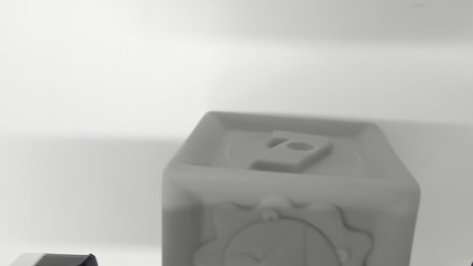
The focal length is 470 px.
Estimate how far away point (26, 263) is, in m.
0.10
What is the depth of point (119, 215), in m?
0.16
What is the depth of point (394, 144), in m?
0.15
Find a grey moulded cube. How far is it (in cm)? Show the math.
Position in the image: (291, 212)
Opposite edges: (163, 239), (411, 239)
Size in the image = 411 - 163 = 248 px
Physical size ~ 5.3 cm
Distance from the camera = focal length * physical size / size in the image = 470 * 5.3 / 248 = 10.0 cm
